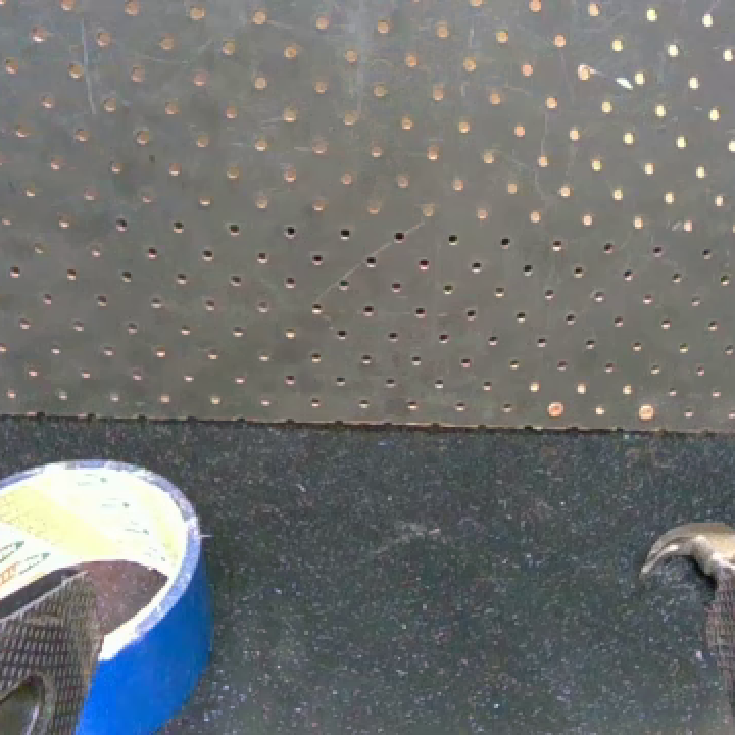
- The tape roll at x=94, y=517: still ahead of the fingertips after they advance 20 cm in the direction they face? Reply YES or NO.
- NO
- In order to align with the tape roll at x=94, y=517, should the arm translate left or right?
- left
